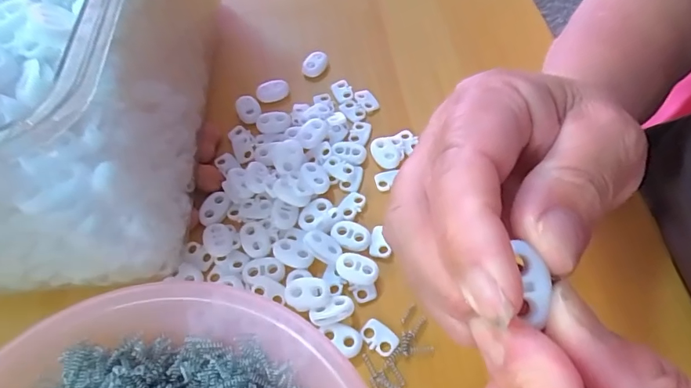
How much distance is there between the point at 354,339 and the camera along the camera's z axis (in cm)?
21.4

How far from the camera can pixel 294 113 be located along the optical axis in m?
0.289

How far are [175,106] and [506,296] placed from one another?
259mm

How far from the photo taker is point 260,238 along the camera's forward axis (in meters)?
0.243

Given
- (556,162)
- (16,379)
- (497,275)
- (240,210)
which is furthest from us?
(240,210)

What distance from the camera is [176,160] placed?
0.896ft

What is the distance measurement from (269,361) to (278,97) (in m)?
0.176

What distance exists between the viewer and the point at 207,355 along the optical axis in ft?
0.666

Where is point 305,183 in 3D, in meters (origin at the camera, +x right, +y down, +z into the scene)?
(-0.022, -0.006, 0.251)

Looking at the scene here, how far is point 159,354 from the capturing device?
0.202 meters

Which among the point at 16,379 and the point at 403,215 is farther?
the point at 16,379

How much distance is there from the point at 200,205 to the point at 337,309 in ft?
0.338

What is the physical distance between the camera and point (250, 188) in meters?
0.253

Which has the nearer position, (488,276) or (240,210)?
(488,276)

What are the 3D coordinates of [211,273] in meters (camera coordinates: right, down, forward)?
(-0.071, 0.043, 0.238)

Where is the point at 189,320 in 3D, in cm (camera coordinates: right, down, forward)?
(-7.0, 5.7, 20.1)

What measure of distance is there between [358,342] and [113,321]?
11.1cm

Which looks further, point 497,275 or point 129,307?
point 129,307

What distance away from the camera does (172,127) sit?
286mm

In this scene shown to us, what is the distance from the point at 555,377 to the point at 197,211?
0.206 m

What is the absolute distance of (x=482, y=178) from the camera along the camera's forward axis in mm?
108

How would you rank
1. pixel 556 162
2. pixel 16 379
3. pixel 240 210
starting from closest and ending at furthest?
pixel 556 162 < pixel 16 379 < pixel 240 210

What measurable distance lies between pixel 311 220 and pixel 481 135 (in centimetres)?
14.3
